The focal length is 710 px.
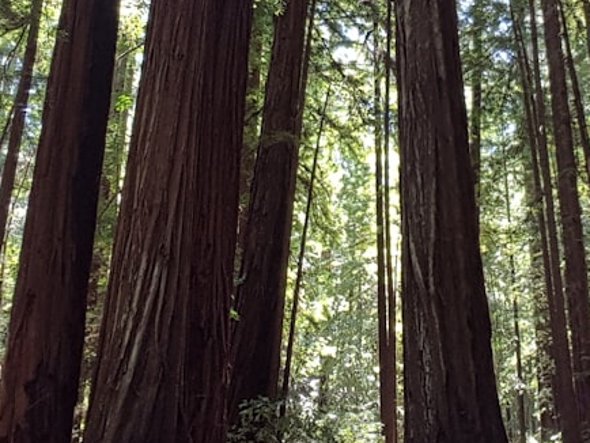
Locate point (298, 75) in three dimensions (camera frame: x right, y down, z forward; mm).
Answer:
(52, -1813, 8668)

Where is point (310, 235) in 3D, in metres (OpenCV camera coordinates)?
(0.28, 0.19, 11.38)

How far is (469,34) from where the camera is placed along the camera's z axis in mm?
9805

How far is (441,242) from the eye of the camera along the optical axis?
368 cm

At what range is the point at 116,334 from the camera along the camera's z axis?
15.4ft

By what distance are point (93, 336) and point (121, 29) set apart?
4.09 m

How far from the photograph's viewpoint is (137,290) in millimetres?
4721

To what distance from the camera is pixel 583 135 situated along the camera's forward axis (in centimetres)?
669

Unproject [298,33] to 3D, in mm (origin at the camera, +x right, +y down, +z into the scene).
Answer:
(47, -2366, 8725)

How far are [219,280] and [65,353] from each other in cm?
124

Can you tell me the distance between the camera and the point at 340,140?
1011cm

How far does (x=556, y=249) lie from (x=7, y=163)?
22.2ft

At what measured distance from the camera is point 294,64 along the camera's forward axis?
8654mm

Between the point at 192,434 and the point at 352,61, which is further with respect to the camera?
the point at 352,61

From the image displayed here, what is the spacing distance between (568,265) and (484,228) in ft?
11.5

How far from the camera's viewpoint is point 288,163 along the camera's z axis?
8.64 metres

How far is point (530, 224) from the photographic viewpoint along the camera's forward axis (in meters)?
13.1

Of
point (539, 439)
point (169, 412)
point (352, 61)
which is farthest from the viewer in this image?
point (539, 439)

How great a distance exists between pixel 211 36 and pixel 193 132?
0.79 metres

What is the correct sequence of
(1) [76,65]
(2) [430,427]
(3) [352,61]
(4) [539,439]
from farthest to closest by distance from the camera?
(4) [539,439], (3) [352,61], (1) [76,65], (2) [430,427]

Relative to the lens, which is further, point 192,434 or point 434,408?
point 192,434

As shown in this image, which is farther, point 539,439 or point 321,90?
point 539,439

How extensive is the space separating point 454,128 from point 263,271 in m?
4.77
